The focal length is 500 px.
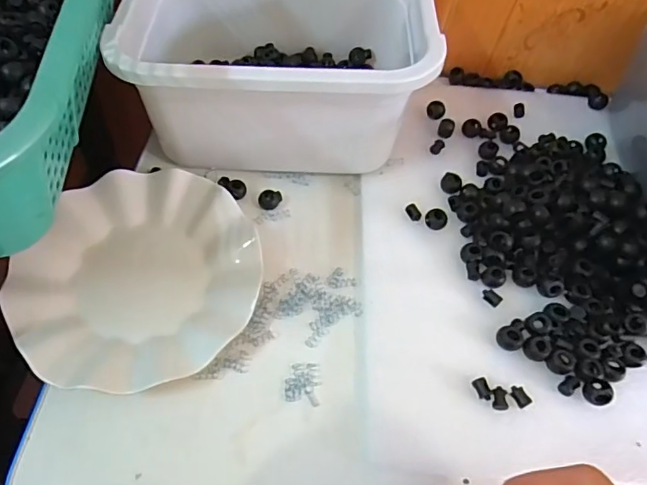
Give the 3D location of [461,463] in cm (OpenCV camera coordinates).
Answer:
(8.9, 14.4, 33.4)

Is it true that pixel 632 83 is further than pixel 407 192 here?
Yes

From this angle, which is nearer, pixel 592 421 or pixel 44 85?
pixel 44 85

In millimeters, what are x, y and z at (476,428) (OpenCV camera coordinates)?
(100, 124, 342)

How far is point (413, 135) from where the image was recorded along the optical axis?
1.580 ft

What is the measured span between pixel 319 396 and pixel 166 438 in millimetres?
106

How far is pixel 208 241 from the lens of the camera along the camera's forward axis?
15.72 inches

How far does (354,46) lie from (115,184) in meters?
0.276

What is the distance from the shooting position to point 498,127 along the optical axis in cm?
49.5

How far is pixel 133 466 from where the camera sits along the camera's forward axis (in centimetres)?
31.0

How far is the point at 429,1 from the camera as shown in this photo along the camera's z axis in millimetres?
410

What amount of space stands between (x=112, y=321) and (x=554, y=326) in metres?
0.324

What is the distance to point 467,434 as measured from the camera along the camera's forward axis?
340mm

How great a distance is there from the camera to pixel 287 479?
0.318 meters

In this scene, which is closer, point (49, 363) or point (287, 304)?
point (49, 363)

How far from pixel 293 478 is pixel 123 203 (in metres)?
0.252

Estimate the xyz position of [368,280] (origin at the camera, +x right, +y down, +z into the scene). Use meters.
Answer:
(0.034, 0.030, 0.397)

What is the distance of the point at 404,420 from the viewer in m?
0.339

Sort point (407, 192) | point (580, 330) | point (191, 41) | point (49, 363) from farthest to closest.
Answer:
point (191, 41) → point (407, 192) → point (580, 330) → point (49, 363)

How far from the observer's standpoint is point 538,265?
1.343 feet

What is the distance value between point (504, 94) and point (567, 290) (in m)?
0.238

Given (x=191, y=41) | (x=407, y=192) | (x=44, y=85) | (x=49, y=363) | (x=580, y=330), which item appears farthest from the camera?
(x=191, y=41)

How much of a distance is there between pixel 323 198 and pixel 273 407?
7.43 inches
